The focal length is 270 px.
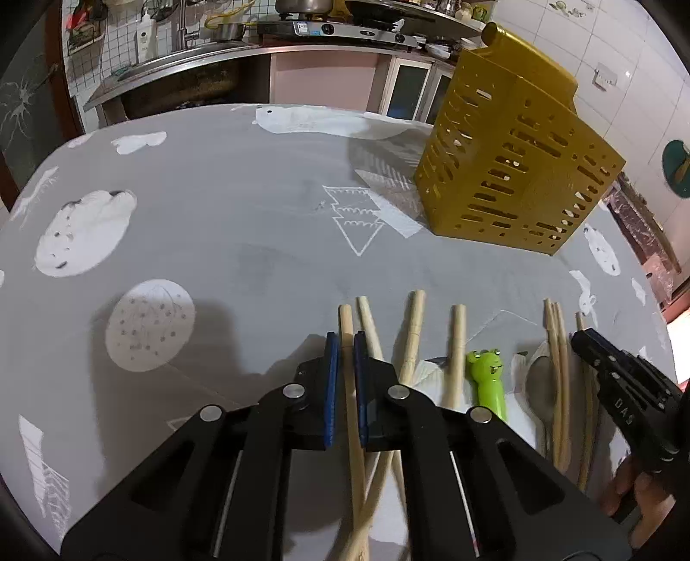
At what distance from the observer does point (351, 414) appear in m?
0.10

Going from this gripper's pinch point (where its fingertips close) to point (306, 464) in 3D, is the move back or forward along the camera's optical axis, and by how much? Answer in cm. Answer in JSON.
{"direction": "back", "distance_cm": 3.5}

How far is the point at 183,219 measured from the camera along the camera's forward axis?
0.15 meters

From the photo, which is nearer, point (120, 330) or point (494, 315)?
point (120, 330)

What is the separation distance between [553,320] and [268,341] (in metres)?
0.20

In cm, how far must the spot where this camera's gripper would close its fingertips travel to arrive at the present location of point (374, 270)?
5.0

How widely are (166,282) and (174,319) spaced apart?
0.99 inches

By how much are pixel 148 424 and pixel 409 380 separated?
5.23 inches

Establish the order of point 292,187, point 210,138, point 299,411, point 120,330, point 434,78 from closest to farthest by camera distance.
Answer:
1. point 299,411
2. point 120,330
3. point 292,187
4. point 210,138
5. point 434,78

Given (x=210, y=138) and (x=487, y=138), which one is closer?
(x=487, y=138)

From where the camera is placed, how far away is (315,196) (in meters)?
0.18

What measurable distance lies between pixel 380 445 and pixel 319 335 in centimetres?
7.6

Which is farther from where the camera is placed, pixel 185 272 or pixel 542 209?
pixel 542 209

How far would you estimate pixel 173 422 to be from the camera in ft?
0.30

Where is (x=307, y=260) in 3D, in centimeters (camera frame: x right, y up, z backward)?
(-2.2, 0.8, -15.4)

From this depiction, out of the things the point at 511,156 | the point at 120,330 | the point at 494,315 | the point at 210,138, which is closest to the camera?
the point at 120,330

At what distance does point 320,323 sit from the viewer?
0.442ft

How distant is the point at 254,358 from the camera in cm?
11.9

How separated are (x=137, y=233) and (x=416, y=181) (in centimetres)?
22.7

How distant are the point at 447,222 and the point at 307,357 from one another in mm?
131

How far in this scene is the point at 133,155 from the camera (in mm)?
186

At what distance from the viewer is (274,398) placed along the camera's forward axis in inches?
2.73

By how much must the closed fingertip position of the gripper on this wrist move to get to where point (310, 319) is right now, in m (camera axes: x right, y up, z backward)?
(-0.017, 0.012, -0.004)

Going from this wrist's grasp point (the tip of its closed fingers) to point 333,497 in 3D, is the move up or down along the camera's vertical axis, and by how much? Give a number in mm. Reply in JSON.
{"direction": "down", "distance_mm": 64}

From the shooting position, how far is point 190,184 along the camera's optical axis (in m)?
0.17

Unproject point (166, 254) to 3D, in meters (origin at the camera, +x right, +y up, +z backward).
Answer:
(-0.111, 0.012, -0.138)

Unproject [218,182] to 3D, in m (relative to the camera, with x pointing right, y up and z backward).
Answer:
(-0.096, 0.070, -0.178)
